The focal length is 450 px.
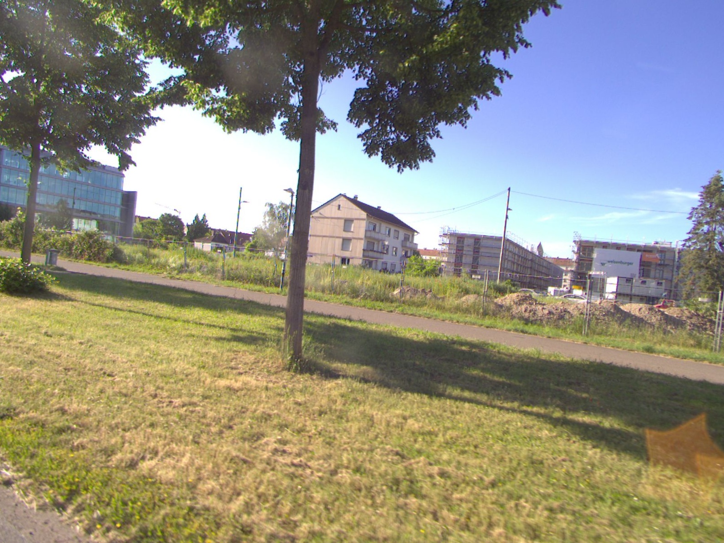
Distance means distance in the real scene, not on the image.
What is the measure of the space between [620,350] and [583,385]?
238 inches

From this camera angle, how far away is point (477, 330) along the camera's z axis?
1421 cm

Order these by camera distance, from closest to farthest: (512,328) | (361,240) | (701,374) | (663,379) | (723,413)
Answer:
(723,413), (663,379), (701,374), (512,328), (361,240)

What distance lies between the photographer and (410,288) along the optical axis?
25.5 meters

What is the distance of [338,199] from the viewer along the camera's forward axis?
68454mm

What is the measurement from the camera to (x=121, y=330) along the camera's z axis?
8.87 metres

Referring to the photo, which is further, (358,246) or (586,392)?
(358,246)

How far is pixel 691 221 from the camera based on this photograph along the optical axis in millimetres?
59808

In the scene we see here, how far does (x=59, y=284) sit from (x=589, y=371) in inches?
642

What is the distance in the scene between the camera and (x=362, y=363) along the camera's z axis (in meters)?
7.93

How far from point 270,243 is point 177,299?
61.5 m

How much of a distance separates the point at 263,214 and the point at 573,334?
6573cm

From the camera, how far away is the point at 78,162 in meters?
14.2

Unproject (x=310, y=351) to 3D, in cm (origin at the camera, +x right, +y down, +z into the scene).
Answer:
(-84, 127, 736)

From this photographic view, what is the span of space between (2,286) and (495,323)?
14.7m

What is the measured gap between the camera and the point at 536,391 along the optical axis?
22.6 feet

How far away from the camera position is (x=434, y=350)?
9226 millimetres

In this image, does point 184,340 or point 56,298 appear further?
point 56,298

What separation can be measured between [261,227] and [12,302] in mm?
67080

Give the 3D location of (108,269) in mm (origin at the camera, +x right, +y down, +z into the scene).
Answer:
(-15327, -124, 27300)

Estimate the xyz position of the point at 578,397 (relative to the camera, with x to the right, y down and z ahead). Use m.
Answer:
(3.29, 1.84, 6.68)

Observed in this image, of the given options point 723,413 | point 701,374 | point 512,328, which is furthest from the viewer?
point 512,328

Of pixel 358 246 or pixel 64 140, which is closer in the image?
pixel 64 140
